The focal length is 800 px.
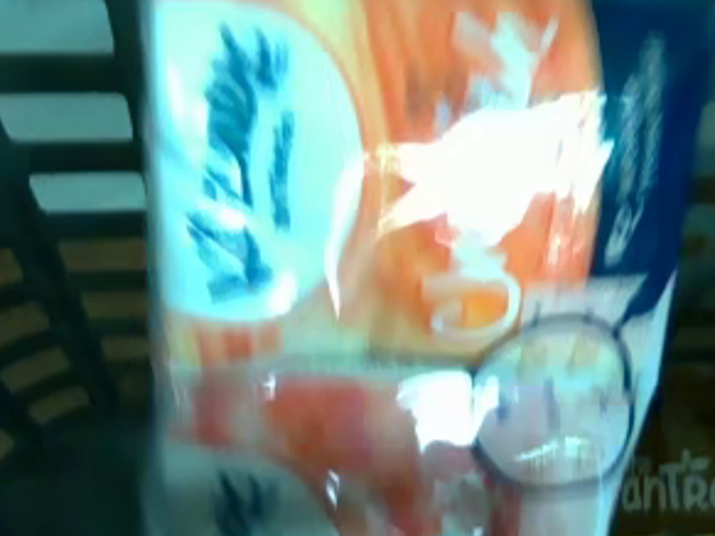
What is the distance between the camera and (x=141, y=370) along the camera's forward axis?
0.838ft

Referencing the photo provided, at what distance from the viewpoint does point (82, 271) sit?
21.1 cm

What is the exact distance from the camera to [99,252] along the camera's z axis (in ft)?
0.672

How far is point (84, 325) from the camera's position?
231 mm

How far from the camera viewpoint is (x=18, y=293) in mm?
213

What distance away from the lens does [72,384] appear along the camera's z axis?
0.827 feet

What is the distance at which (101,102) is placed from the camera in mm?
165

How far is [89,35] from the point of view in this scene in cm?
15.0

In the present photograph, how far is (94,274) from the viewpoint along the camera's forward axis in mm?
212
